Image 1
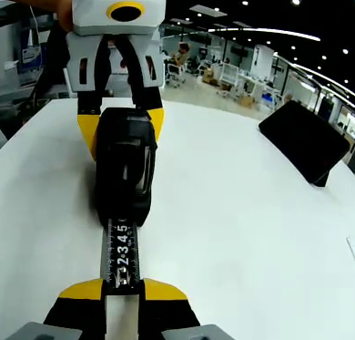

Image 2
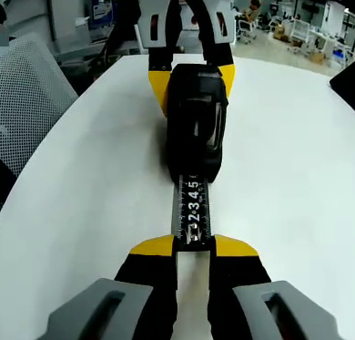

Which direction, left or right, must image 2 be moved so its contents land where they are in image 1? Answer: Left
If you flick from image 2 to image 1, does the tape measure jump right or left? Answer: Left
